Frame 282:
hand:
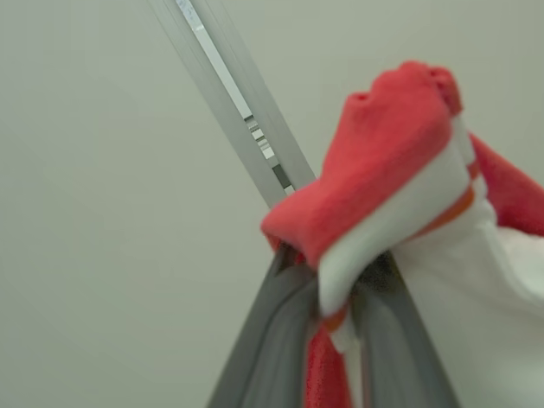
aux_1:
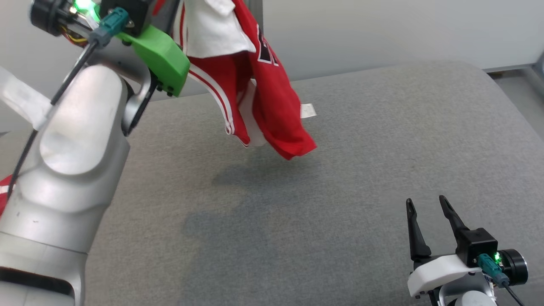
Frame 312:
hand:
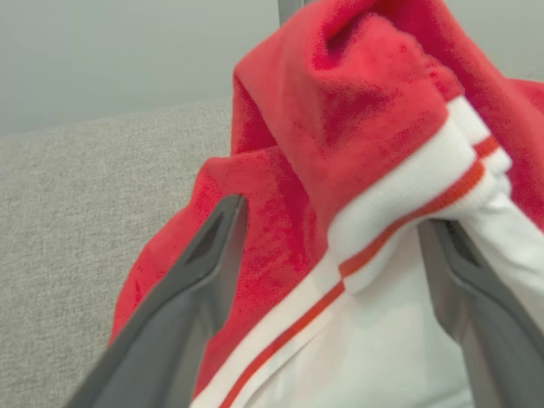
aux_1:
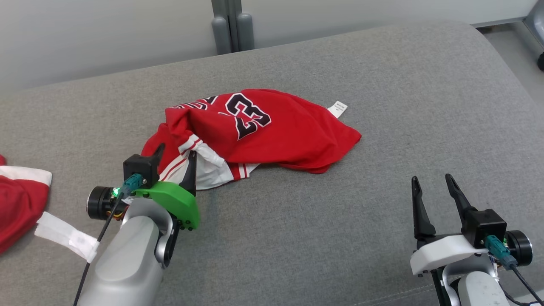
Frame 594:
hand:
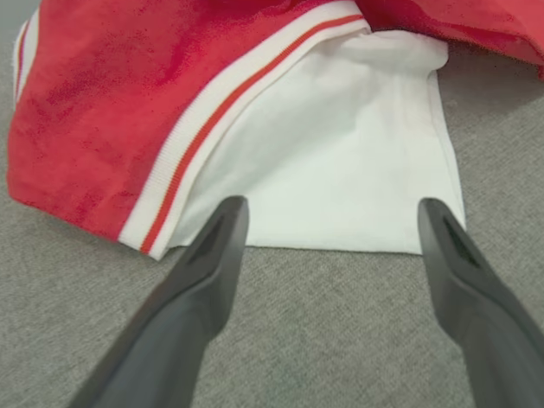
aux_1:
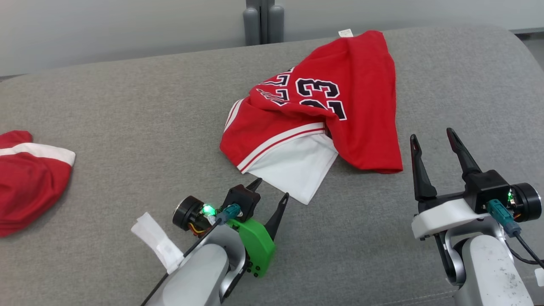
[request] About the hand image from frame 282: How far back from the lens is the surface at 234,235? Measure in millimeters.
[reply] 614
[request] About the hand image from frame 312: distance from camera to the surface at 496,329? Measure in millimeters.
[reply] 68
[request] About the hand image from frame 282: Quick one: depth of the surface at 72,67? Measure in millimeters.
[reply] 561
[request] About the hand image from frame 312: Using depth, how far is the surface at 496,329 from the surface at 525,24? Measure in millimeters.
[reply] 788
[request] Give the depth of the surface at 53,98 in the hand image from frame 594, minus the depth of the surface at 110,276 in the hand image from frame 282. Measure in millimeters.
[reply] -425
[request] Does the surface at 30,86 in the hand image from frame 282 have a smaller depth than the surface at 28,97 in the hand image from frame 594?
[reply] No
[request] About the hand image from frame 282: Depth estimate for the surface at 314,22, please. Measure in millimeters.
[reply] 621
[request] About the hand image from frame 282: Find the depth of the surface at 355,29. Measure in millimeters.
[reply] 633
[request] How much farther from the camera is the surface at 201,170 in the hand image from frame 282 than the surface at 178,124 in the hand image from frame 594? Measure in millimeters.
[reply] 440
